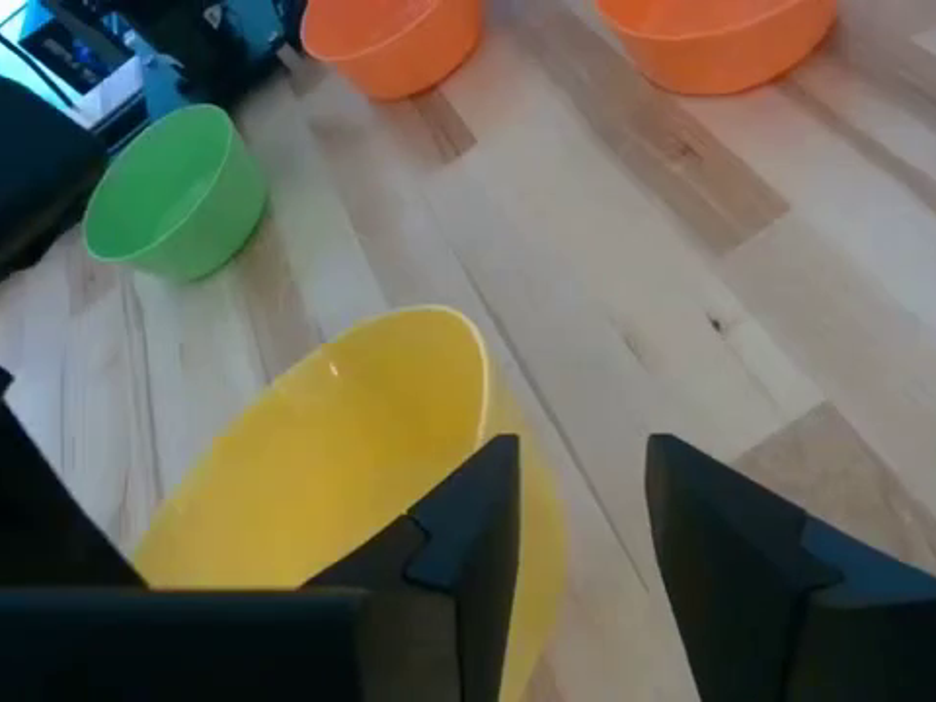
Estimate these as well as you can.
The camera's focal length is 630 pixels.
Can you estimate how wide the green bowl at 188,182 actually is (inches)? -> 4.0 in.
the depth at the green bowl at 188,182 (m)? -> 0.438 m.
